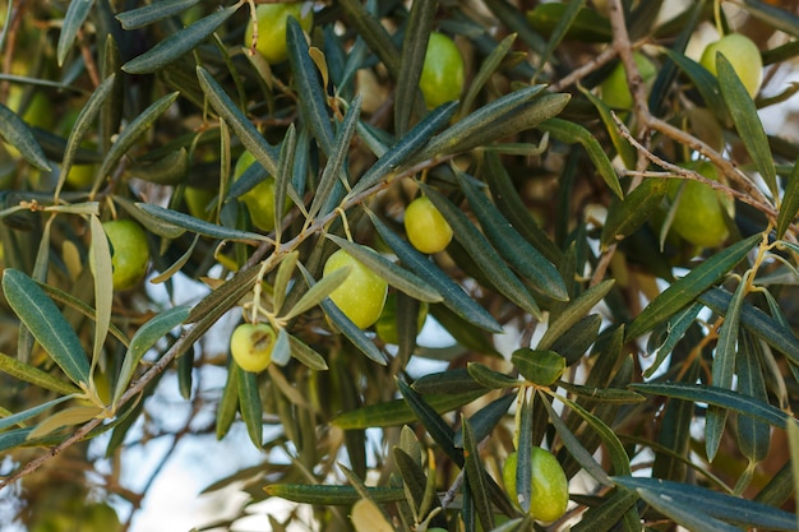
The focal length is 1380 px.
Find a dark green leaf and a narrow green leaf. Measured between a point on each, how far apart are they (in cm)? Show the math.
Dark green leaf: at (747, 123), depth ~ 37.7 cm
Narrow green leaf: at (724, 368), depth ~ 35.2 cm
Gap in the image plane ~ 6.6 cm
Depth gap = 37.7 - 35.2 = 2.5 cm
Straight-line distance = sqrt(gap in the image plane**2 + depth gap**2) = sqrt(6.6**2 + 2.5**2) = 7.1 cm
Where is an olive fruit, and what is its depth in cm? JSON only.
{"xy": [701, 209], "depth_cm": 44.2}
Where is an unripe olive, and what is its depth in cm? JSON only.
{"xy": [358, 290], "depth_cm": 35.8}
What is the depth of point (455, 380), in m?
0.381
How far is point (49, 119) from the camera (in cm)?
52.2
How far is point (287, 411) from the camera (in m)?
0.481
